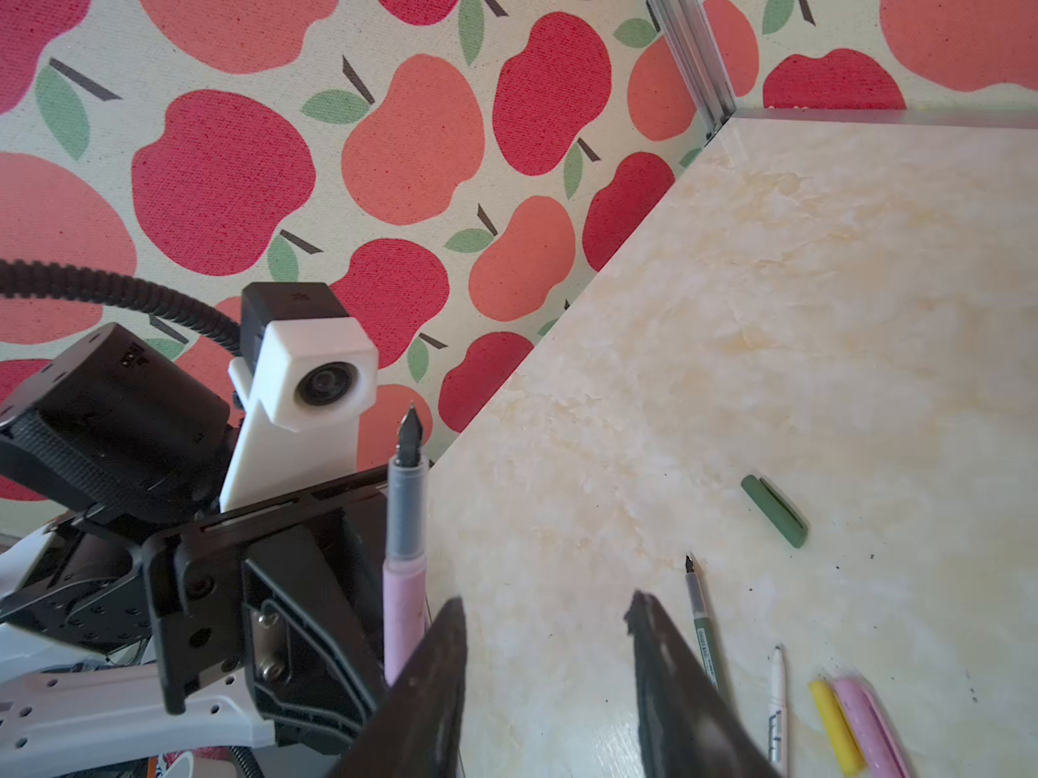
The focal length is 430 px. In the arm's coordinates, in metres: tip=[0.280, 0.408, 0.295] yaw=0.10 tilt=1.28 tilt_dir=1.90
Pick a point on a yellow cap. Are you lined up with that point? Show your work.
Yellow cap: at (824, 698)
Spot straight below the gripper: (822, 725)
Gap right in the picture ≈ 0.008 m
Gap up in the picture ≈ 0.011 m
Picture right, in the arm's axes = (cos(yaw), sin(yaw)) = (cos(0.10), sin(0.10)) = (0.995, 0.100)
Picture up, in the arm's axes = (-sin(yaw), cos(yaw)) = (-0.100, 0.995)
Move = gap right * picture right + gap up * picture up = 0.008 * (0.995, 0.100) + 0.011 * (-0.100, 0.995) = (0.007, 0.012) m
Goal = tip + move = (0.280, 0.408) + (0.007, 0.012) = (0.287, 0.420) m
Length of the move = sqrt(0.007^2 + 0.012^2) = 0.014 m
Lined up (within 0.02 m)? 0.014 < 0.02, so yes
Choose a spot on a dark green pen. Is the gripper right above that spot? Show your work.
Dark green pen: at (703, 622)
Spot straight below the gripper: (822, 725)
Gap right in the picture ≈ -0.054 m
Gap up in the picture ≈ 0.059 m
Picture right, in the arm's axes = (cos(yaw), sin(yaw)) = (cos(0.10), sin(0.10)) = (0.995, 0.100)
Picture up, in the arm's axes = (-sin(yaw), cos(yaw)) = (-0.100, 0.995)
Move = gap right * picture right + gap up * picture up = -0.054 * (0.995, 0.100) + 0.059 * (-0.100, 0.995) = (-0.060, 0.053) m
Goal = tip + move = (0.280, 0.408) + (-0.060, 0.053) = (0.220, 0.461) m
Length of the move = sqrt((-0.060)^2 + 0.053^2) = 0.080 m
Lined up (within 0.02 m)? 0.080 >= 0.02, so no
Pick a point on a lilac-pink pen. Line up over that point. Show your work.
Lilac-pink pen: at (405, 606)
Spot straight below the gripper: (822, 725)
Gap right in the picture ≈ -0.047 m
Gap up in the picture ≈ 0.010 m
Picture right, in the arm's axes = (cos(yaw), sin(yaw)) = (cos(0.10), sin(0.10)) = (0.995, 0.100)
Picture up, in the arm's axes = (-sin(yaw), cos(yaw)) = (-0.100, 0.995)
Move = gap right * picture right + gap up * picture up = -0.047 * (0.995, 0.100) + 0.010 * (-0.100, 0.995) = (-0.048, 0.005) m
Goal = tip + move = (0.280, 0.408) + (-0.048, 0.005) = (0.232, 0.413) m
Length of the move = sqrt((-0.048)^2 + 0.005^2) = 0.048 m
Lined up before moving (within 0.02 m)? 0.048 >= 0.02, so no
